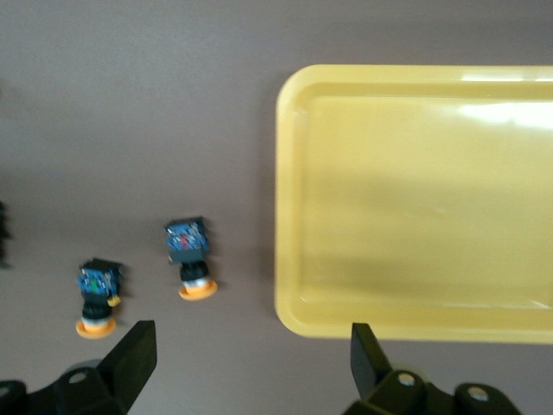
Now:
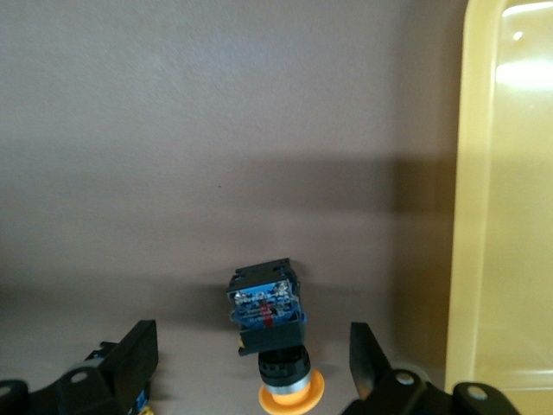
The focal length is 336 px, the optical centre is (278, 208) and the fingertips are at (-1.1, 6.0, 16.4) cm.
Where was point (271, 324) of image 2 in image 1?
[186, 248]
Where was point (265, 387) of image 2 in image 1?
[182, 284]
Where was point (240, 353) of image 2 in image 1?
[169, 263]
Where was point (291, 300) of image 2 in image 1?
[197, 235]
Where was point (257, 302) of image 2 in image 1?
[179, 235]
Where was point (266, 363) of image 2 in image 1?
[183, 269]
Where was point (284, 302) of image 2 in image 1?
[193, 236]
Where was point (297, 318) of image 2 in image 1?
[200, 246]
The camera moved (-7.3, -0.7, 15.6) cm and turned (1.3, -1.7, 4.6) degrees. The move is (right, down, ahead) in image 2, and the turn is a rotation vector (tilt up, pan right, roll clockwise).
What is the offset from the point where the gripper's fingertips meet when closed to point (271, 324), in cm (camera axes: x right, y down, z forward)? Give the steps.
In image 1: (186, 248)
Lens distortion: small
With the camera's turn undone = (186, 248) rotated by (-1.3, 1.7, -4.6) degrees = (200, 262)
Parallax in x = 200 − 271 = -71 px
Pixels from centre = 200 − 278 = -78 px
Depth = (focal length × move right − pixels from centre × move ahead) ÷ parallax = (336 × (-7.3) − (-78) × 15.6) ÷ (-71) = (-2452.8 − (-1216.8)) ÷ (-71) = -1236 ÷ (-71) = 17.4 cm
Right of the camera = (x − centre x) × depth ÷ focal length = (271 − 278) × 17.4 ÷ 336 = -0.4 cm
Down from the camera = (y − centre y) × depth ÷ focal length = (324 − 208) × 17.4 ÷ 336 = 6.0 cm
Offset = (right, down, depth) − fingertips = (-0.4, 6.0, 17.4) − (-1.1, 6.0, 16.4) = (0.7, 0.0, 1.0) cm
Between the fingers? maybe
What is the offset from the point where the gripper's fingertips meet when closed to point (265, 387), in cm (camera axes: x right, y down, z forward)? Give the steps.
In image 1: (182, 284)
Lens distortion: small
With the camera's turn undone = (182, 284) rotated by (-1.3, 1.7, -4.6) degrees = (199, 298)
Parallax in y = 298 − 387 = -89 px
Pixels from centre = 298 − 208 = 90 px
Depth = (focal length × move down − pixels from centre × move ahead) ÷ parallax = (336 × (-0.7) − 90 × 15.6) ÷ (-89) = (-235.2 − 1404) ÷ (-89) = -1639.2 ÷ (-89) = 18.4 cm
Right of the camera = (x − centre x) × depth ÷ focal length = (265 − 278) × 18.4 ÷ 336 = -0.7 cm
Down from the camera = (y − centre y) × depth ÷ focal length = (387 − 208) × 18.4 ÷ 336 = 9.8 cm
Offset = (right, down, depth) − fingertips = (-0.7, 9.8, 18.4) − (-1.1, 6.0, 16.4) = (0.4, 3.8, 2.0) cm
Between the fingers? no
